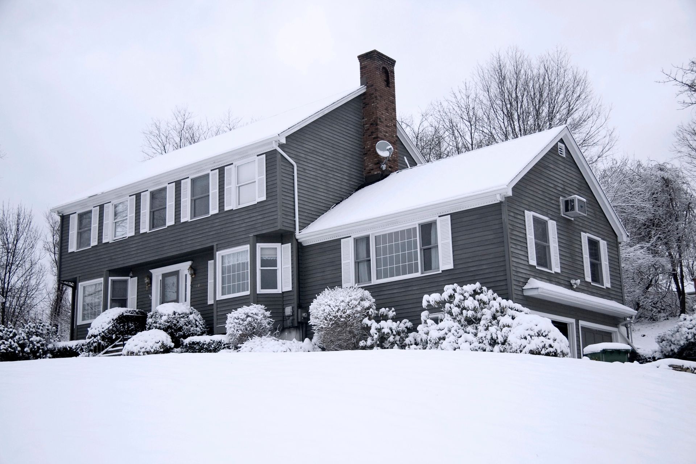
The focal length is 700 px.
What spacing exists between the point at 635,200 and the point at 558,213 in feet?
39.3

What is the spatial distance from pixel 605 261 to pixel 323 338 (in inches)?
360

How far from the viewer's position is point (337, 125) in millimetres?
22406

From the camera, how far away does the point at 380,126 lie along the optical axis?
911 inches

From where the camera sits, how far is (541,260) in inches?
708

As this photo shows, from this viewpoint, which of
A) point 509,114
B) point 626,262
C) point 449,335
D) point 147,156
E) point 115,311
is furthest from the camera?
point 147,156

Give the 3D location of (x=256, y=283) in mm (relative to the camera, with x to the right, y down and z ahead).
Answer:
(-2561, 1435, 19672)

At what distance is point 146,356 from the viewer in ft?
50.2

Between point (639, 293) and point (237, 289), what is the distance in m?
17.3

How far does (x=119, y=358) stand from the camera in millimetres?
14508

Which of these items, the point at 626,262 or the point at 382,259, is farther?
the point at 626,262

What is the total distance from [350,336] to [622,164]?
19.8m

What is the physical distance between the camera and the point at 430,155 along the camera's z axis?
119 feet

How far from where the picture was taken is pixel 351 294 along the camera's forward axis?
1733 centimetres

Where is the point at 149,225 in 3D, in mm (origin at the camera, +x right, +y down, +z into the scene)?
(-6523, -208, 23062)

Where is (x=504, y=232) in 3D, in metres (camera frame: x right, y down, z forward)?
(3.64, 0.01, 16.39)

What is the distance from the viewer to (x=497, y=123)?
3359 cm

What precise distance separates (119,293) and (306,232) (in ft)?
26.8

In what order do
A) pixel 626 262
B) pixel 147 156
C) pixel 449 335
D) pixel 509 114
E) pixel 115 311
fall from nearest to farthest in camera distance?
pixel 449 335, pixel 115 311, pixel 626 262, pixel 509 114, pixel 147 156

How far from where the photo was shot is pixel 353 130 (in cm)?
2298

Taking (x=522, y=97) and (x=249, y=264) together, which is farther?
(x=522, y=97)

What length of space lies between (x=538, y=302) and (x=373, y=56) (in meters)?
10.6

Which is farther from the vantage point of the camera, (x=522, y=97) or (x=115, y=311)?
(x=522, y=97)
